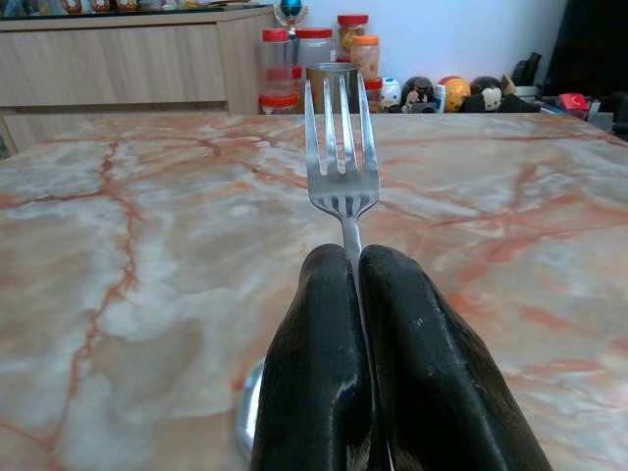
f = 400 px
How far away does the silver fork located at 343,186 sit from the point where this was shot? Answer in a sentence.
By my estimate, the silver fork located at 343,186 is 131mm from the camera.
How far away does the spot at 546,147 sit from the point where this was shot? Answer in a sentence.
By my estimate, the spot at 546,147 is 544mm from the camera.
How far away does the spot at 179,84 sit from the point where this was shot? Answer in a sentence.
By my estimate, the spot at 179,84 is 855mm from the camera.
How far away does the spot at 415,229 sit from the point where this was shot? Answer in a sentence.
By my estimate, the spot at 415,229 is 362mm from the camera.
